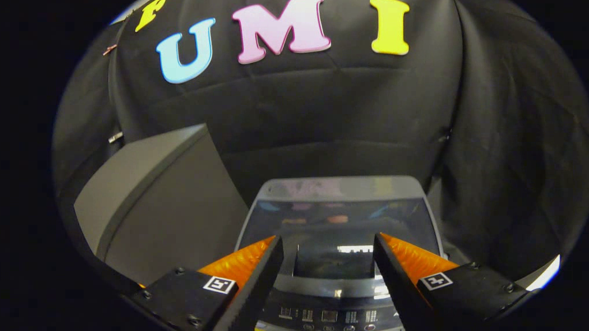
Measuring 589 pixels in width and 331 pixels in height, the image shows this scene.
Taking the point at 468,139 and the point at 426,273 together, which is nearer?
the point at 426,273

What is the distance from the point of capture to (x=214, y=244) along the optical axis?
31.1cm

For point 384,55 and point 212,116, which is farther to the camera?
point 212,116

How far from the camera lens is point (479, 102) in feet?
1.33

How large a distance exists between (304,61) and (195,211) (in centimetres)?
66.1

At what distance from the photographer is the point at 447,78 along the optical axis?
509 mm

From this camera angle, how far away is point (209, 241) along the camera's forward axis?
0.980ft

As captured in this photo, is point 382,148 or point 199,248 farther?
point 382,148

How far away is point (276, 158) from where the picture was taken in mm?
913

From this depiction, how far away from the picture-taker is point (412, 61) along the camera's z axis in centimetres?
51.6

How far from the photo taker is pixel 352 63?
22.90 inches

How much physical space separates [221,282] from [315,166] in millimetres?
858

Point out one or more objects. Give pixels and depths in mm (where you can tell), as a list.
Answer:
- control panel [329, 314]
- washing machine [337, 218]
- black cloth wall [323, 115]: 741 mm

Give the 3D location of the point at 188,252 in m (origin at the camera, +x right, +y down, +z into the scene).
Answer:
(-0.191, 0.168, 0.244)

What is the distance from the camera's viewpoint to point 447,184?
681mm

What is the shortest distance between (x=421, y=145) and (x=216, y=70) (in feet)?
3.42

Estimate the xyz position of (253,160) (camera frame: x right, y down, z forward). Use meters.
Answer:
(-0.210, -0.031, 0.933)

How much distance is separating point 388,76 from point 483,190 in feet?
2.21
